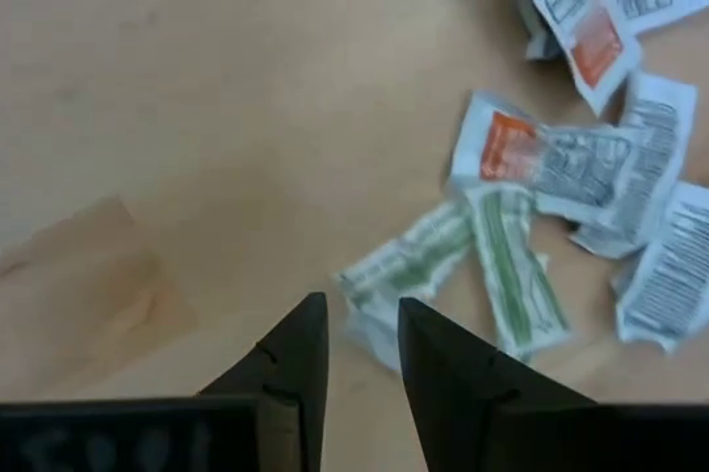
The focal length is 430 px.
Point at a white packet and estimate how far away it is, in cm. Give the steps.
Location: (659, 110)
Endpoints: (607, 255), (672, 81)
Span in pixels = sqrt((672 - 607)^2 + (255 - 81)^2) = 186 px
Actual span ≈ 6.0 cm
Depth = focal length * actual span / span in pixels = 430 * 6.0 / 186 = 13.9 cm
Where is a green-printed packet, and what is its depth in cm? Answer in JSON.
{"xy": [531, 321], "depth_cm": 14.4}
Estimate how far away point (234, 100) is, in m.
0.113
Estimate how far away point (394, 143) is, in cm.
12.4
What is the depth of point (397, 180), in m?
0.127
